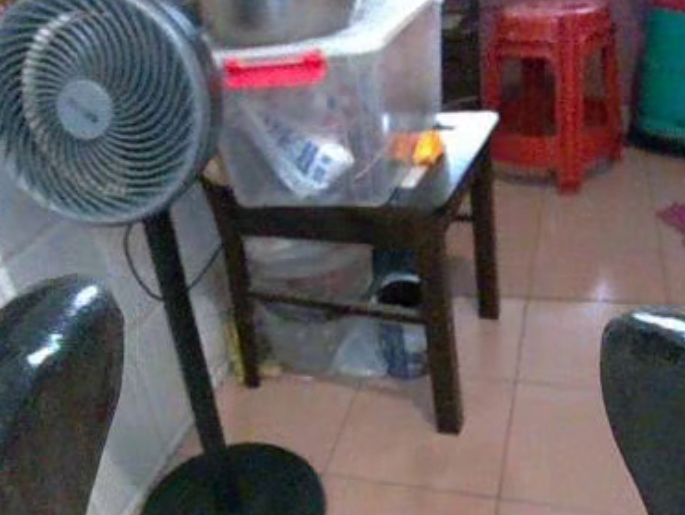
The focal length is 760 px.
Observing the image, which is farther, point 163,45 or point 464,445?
point 464,445

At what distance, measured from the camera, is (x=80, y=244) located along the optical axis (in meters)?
1.02

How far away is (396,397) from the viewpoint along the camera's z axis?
1347 millimetres

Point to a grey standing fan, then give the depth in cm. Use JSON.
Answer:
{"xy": [102, 106], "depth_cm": 75.9}

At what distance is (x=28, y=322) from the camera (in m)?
0.08

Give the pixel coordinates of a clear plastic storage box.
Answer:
(331,113)

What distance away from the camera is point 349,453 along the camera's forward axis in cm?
124.1

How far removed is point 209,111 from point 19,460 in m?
0.72

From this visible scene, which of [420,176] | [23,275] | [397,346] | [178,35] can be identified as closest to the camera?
[178,35]

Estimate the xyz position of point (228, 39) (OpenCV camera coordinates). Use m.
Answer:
(-0.153, -0.289, 1.010)

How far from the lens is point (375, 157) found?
1.05 meters

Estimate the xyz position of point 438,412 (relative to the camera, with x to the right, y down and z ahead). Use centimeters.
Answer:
(15.8, 25.6, 125.0)

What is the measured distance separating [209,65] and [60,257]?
14.55 inches

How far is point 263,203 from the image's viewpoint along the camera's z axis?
1124mm

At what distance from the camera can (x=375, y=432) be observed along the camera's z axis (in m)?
1.27

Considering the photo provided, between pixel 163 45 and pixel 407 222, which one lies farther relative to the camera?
pixel 407 222

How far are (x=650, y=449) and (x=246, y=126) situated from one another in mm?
1003

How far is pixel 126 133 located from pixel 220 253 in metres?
0.59

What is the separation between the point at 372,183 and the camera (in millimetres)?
1065
